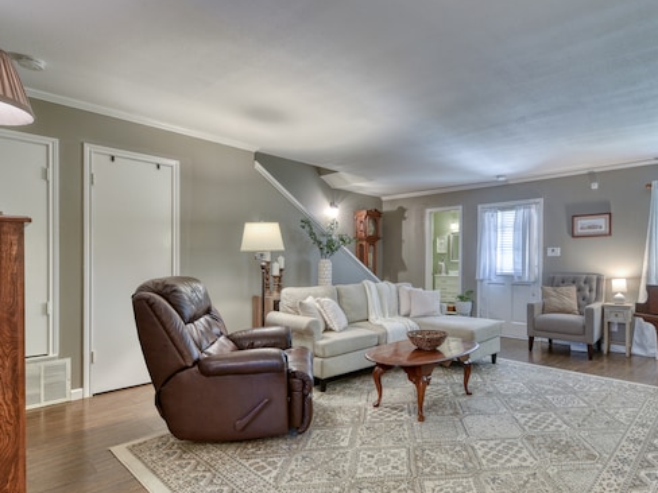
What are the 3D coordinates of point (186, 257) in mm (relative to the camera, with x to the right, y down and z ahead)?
(-1402, 119, 4106)

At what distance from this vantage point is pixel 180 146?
4.12 m

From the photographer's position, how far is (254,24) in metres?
2.22

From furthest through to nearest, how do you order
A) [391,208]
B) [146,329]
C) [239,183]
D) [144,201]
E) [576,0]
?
[391,208]
[239,183]
[144,201]
[146,329]
[576,0]

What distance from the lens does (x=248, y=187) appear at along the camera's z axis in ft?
15.2

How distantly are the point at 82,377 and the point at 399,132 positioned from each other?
11.7ft

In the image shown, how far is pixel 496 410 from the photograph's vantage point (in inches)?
114

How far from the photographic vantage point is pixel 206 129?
413cm

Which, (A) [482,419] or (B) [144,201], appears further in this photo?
(B) [144,201]

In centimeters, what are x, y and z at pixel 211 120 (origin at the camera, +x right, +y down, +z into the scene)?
(-107, -115, 383)

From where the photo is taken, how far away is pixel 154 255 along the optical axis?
12.8 ft

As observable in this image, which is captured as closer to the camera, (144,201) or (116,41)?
(116,41)

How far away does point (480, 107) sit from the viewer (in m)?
3.26

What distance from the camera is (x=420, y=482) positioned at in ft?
6.45

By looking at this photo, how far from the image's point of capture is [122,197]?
12.2 feet

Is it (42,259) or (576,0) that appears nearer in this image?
(576,0)

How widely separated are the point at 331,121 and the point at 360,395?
8.01 ft

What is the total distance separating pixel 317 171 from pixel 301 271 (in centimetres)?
162

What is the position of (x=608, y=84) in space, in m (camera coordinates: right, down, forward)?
(1.97, -1.14, 2.74)

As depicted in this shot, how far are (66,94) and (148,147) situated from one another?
2.39 ft

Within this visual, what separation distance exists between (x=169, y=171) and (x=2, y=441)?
313 cm

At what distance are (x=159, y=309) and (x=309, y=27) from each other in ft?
5.84

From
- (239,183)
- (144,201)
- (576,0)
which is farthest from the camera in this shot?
(239,183)
